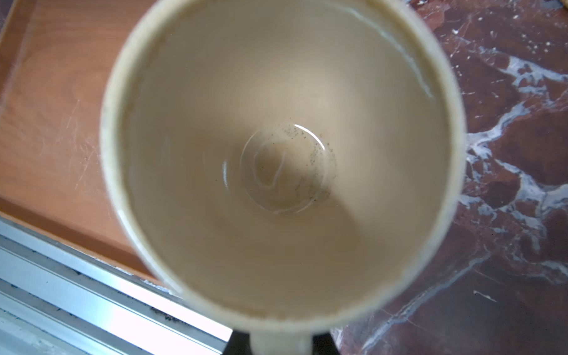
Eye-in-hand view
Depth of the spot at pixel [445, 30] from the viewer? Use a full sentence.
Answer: The spot at pixel [445, 30] lies at roughly 16.9 cm from the camera.
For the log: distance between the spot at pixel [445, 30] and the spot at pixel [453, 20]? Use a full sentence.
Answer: The segment joining the spot at pixel [445, 30] and the spot at pixel [453, 20] has a length of 0.9 cm.
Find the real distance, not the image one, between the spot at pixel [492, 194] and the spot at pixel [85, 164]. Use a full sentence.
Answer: The spot at pixel [85, 164] lies at a distance from the spot at pixel [492, 194] of about 31.5 cm.
